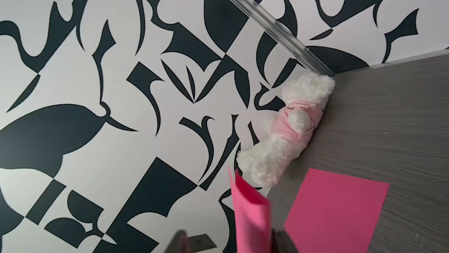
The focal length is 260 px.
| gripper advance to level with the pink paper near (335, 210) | 26.1 centimeters. |
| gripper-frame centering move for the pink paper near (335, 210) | Right: 17.2 centimeters, then down: 28.5 centimeters. |
